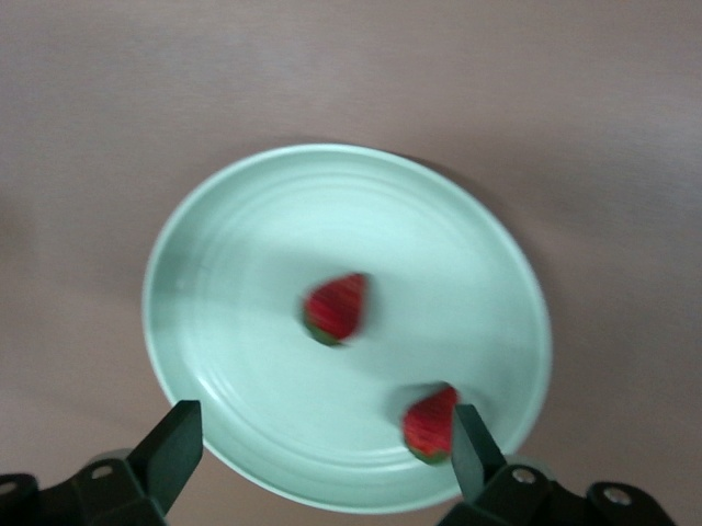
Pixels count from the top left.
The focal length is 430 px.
[request] What is the distance between the camera and the spot at (563, 465)?
[reply] 0.235 metres.
[request] depth of the spot at (389, 87)
[reply] 0.188 metres.
[request] How far off is the spot at (36, 72) from whoever took this picture?
[reply] 0.215 metres.
